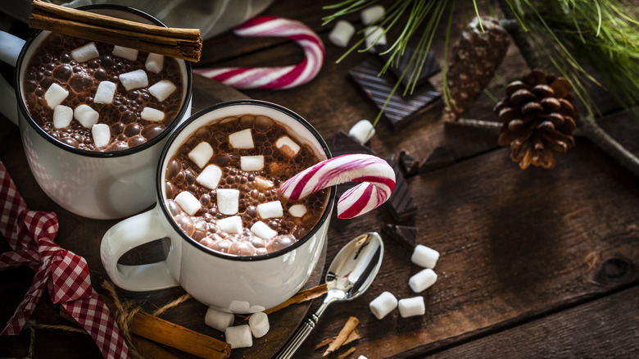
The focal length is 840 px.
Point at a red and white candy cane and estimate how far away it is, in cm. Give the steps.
Pixel: (274, 72)
Edges: (195, 72), (321, 43)
Span in the image = sqrt((321 - 195)^2 + (72 - 43)^2) = 129 px
Actual span: about 7.8 cm
Distance from the camera = focal length * actual span / span in the image = 840 * 7.8 / 129 = 50.8 cm
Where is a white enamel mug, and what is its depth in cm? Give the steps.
Pixel: (205, 261)
Edges: (131, 290), (329, 156)
Span in the image = sqrt((329 - 131)^2 + (290 - 156)^2) = 239 px
Actual span: about 11.3 cm
Distance from the camera = focal length * actual span / span in the image = 840 * 11.3 / 239 = 39.7 cm
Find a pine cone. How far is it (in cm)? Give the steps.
Pixel: (473, 64)
Edges: (448, 120), (494, 19)
Span in the image = sqrt((494 - 448)^2 + (120 - 19)^2) = 111 px
Actual span: about 6.6 cm
Distance from the camera = focal length * actual span / span in the image = 840 * 6.6 / 111 = 49.9 cm
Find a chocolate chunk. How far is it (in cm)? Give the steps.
Pixel: (397, 101)
Edges: (351, 70), (424, 111)
Span in the image = sqrt((424 - 351)^2 + (111 - 70)^2) = 84 px
Actual span: about 5.1 cm
Distance from the camera = focal length * actual span / span in the image = 840 * 5.1 / 84 = 51.0 cm
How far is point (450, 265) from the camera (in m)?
0.480
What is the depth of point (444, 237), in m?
0.486
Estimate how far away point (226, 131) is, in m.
0.420
